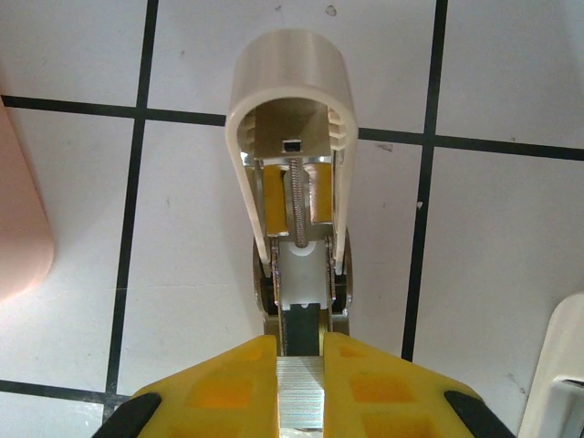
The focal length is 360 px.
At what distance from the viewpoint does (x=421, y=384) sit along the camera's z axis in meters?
0.07

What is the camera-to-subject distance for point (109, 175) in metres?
0.12

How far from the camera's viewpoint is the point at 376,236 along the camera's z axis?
122 mm

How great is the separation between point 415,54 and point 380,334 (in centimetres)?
9.6

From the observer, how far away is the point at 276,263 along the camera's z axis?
0.10m

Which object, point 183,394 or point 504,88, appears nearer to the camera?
point 183,394

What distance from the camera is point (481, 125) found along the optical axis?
121mm

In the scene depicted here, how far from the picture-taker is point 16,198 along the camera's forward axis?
11.2cm

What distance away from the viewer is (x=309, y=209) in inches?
3.20

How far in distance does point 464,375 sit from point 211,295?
90mm

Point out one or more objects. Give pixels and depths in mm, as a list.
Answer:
- stapler (287, 72): 53 mm

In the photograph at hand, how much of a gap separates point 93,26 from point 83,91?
0.02m

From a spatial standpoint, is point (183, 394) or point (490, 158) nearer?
point (183, 394)

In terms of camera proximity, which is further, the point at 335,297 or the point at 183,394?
the point at 335,297

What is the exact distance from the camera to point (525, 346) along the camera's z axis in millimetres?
119

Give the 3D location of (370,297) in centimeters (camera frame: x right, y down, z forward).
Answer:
(2.7, 2.5, 12.1)

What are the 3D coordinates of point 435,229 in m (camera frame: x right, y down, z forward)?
(0.048, 0.002, 0.121)

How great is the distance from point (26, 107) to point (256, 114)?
0.11 metres
